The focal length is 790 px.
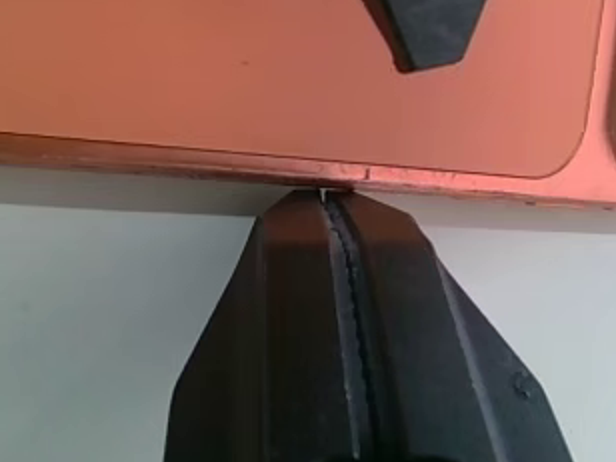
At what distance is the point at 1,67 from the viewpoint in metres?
0.079

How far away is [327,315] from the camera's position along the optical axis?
0.068 meters

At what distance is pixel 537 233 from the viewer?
134 mm

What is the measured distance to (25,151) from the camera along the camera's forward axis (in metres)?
0.081

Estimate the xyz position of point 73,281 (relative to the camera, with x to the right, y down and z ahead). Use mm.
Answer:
(-28, 6, 94)

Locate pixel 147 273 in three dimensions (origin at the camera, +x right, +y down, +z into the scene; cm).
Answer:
(-2.0, 0.5, 9.7)

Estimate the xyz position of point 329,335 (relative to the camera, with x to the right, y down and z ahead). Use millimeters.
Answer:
(2, 8, 67)

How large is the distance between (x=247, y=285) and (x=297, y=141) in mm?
25

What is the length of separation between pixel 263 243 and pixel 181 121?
0.020 meters

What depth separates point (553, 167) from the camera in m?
0.118

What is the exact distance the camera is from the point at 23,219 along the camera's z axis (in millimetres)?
93

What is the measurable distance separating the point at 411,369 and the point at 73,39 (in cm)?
4.8

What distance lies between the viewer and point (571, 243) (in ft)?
0.449

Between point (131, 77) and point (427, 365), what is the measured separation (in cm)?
4.3

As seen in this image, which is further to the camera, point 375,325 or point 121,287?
point 121,287

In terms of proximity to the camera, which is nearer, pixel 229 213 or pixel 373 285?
pixel 373 285

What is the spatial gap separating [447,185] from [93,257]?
0.046 meters

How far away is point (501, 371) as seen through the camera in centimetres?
6.8

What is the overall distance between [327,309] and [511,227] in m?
0.070

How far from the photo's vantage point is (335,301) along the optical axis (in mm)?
70
